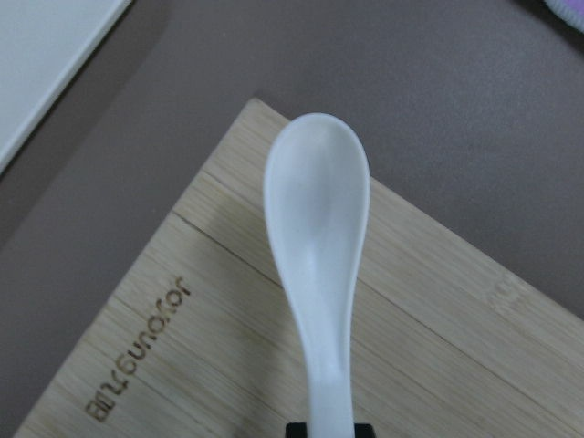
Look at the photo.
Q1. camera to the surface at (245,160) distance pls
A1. 19.1 centimeters.

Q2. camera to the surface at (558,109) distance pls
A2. 20.8 centimeters.

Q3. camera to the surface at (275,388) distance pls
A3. 18.3 centimeters.

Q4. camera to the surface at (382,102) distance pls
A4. 20.8 centimeters.

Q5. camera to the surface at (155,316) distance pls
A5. 18.6 centimeters.

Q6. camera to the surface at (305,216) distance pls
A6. 14.9 centimeters.

